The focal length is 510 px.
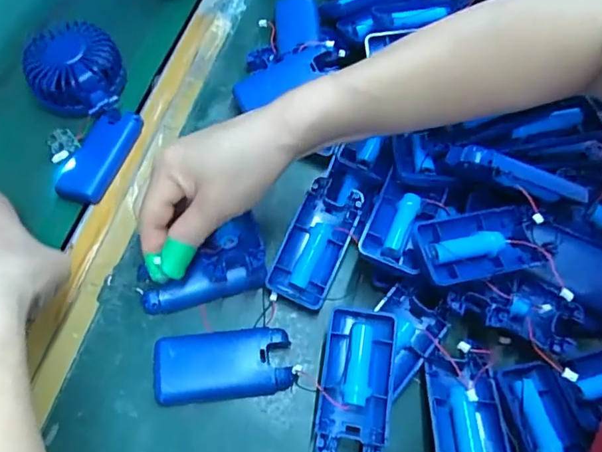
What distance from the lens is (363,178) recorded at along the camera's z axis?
41.4 cm

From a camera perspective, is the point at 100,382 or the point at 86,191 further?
the point at 86,191

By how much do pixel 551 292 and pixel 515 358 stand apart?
5.3 centimetres

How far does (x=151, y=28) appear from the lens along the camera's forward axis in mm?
535

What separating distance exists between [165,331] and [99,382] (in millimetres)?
55

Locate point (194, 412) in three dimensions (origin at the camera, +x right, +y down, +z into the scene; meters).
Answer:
(-0.074, 0.127, 0.353)

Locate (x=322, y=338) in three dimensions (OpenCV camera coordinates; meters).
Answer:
(0.015, 0.081, 0.378)

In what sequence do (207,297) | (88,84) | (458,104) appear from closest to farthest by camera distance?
(458,104), (207,297), (88,84)

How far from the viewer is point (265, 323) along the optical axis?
0.376 m

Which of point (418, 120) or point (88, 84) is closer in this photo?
point (418, 120)

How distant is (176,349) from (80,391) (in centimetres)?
7.2

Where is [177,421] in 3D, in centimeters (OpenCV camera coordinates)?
(-8.4, 13.2, 34.9)

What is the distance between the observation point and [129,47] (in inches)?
21.48

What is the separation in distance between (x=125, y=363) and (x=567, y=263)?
318 millimetres

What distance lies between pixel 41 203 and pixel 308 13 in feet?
1.021

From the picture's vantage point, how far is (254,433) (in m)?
0.354

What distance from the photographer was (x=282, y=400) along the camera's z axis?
0.362 meters

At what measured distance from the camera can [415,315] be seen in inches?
14.98

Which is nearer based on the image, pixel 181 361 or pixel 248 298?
pixel 181 361

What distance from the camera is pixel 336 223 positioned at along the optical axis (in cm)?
39.4

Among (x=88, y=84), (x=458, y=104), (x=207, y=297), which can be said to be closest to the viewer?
(x=458, y=104)

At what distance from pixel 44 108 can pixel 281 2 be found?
0.819 feet

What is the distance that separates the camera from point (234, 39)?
49.8 cm
